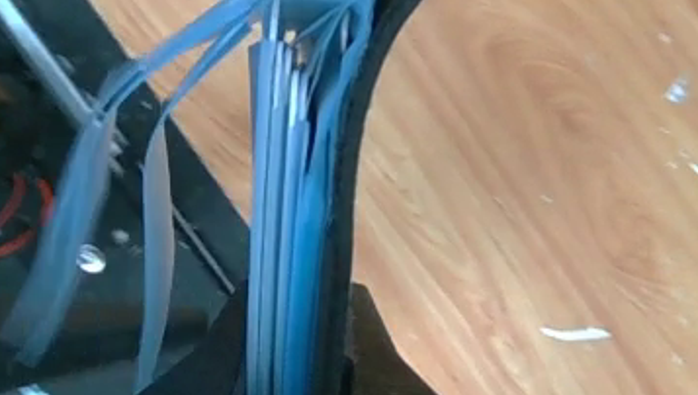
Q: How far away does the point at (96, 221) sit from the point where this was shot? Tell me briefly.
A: 0.466 metres or so.
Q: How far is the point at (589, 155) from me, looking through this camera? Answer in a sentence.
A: It's 0.442 metres away.
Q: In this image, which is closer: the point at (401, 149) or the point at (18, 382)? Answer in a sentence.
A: That's the point at (18, 382).
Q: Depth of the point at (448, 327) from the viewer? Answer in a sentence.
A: Its depth is about 0.454 metres.
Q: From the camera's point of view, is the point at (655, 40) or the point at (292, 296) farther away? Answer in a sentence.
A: The point at (655, 40) lies farther out.
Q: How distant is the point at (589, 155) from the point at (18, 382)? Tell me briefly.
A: Approximately 0.361 metres.
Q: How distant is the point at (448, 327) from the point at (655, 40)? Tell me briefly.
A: 0.185 metres or so.
